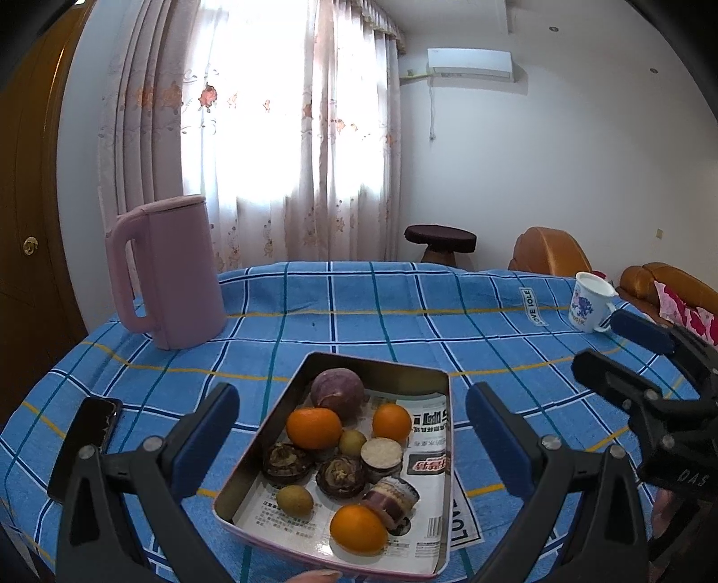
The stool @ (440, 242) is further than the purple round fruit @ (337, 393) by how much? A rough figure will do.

Approximately 1.8m

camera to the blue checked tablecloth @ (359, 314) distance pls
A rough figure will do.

Approximately 0.4m

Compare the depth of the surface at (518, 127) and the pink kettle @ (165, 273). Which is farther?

The surface at (518, 127)

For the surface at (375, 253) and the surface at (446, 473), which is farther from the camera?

The surface at (375, 253)

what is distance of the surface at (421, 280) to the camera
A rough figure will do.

Approximately 0.5m

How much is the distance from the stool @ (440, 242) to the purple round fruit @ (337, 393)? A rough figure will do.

Approximately 2.0m

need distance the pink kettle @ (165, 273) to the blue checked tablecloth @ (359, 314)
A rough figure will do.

Approximately 0.3m

